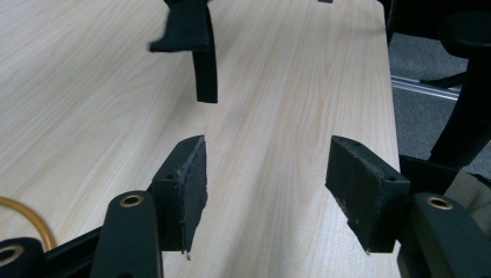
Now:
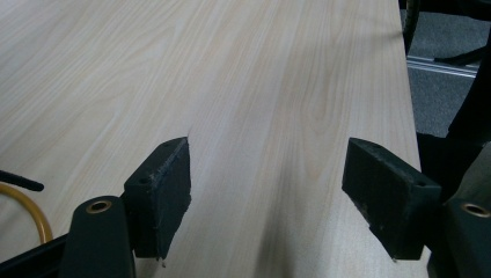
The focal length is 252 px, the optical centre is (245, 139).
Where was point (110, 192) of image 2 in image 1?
hidden
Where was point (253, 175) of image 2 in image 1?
[250, 197]
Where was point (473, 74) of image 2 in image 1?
[455, 97]
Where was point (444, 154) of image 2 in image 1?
[425, 178]
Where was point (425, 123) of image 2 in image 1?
[410, 142]
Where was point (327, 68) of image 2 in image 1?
[320, 97]
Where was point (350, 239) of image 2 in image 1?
[338, 260]
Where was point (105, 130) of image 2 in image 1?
[111, 148]
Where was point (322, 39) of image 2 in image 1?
[316, 69]
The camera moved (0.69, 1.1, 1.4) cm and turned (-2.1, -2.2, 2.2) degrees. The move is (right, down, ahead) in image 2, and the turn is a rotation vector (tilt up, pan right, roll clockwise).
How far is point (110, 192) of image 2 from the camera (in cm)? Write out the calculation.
In image 1: hidden, so can't triangulate
Depth ≈ 16.5 cm
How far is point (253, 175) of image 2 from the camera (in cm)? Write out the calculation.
In image 1: (250, 197)
Lens distortion: small
With the camera's turn undone = (250, 197) rotated by (2.1, 2.2, -2.2) degrees = (262, 187)
Parallax in y = 187 - 175 = 12 px
Pixels from centre = 187 - 139 = 48 px
Depth = (focal length · move down - pixels from centre · move ahead) / parallax = (252 · 1.1 - 48 · 1.4) / 12 = (277.2 - 67.2) / 12 = 210 / 12 = 17.5 cm
